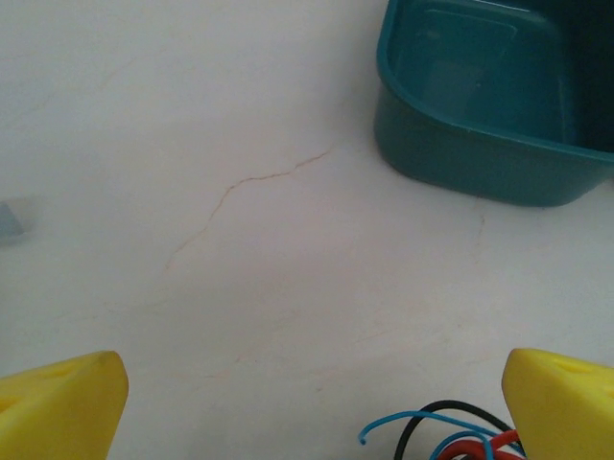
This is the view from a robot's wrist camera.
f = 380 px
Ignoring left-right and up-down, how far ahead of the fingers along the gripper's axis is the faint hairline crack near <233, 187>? approximately 0.154 m
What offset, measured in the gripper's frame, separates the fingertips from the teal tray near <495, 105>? 0.138 m right, 0.034 m up and 0.226 m forward
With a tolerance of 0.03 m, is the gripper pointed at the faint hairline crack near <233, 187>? nope
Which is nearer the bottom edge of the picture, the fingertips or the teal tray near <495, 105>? the fingertips
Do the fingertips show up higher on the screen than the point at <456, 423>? yep
